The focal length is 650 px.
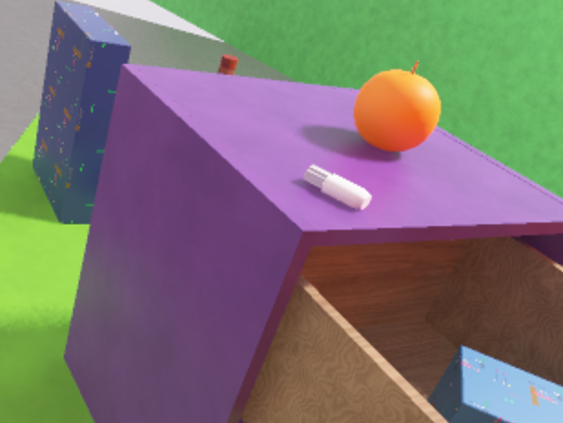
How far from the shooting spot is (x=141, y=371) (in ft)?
1.77

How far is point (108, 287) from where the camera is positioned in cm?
59.2

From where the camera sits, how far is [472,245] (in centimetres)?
63.2

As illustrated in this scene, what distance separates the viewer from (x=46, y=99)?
1.00m

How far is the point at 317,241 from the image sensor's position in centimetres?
39.0

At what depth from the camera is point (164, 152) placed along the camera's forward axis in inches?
19.78

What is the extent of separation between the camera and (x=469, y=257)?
2.082 ft

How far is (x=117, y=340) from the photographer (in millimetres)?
578

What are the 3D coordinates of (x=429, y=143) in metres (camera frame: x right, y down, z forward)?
(0.132, -0.061, 0.632)

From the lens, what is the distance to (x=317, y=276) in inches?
21.21
